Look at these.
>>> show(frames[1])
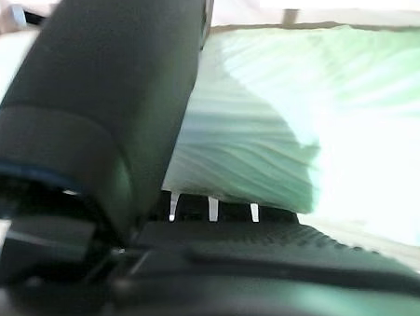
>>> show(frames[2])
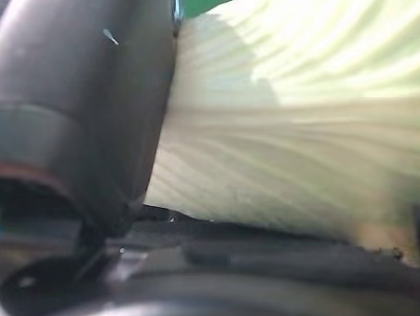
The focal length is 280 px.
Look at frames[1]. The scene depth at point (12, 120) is 5 centimeters.
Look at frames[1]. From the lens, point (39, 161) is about 5 centimeters away.
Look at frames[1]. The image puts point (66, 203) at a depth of 5 centimeters.
